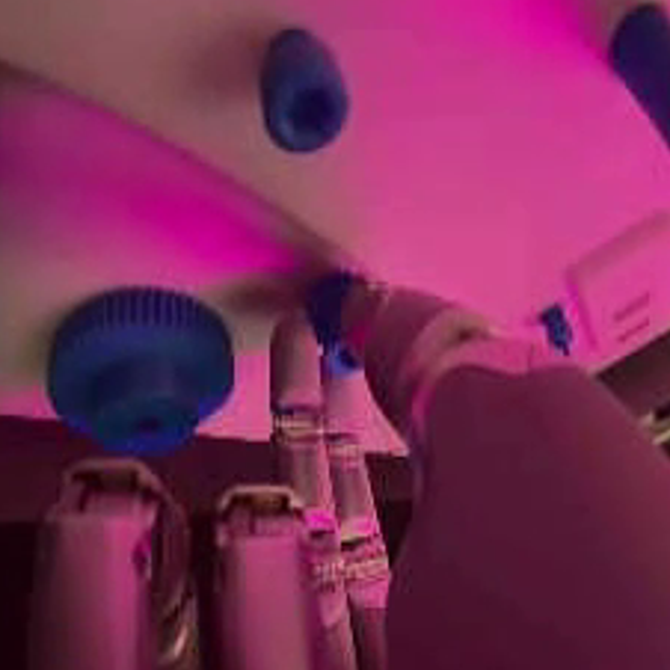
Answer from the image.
Query: What's the as-the-crow-flies distance from the blue toothed wheel at pixel (140,366) to the spot at (375,167)? (in m)
Result: 0.080 metres.
Query: Could you estimate how far the blue toothed wheel at pixel (140,366) is from the camera? (in m)
Result: 0.117 metres.
Query: When you look at this picture and think about how far things are from the camera, which would you say is nearer, the spot at (312,294) or the spot at (375,167)?
Result: The spot at (375,167).
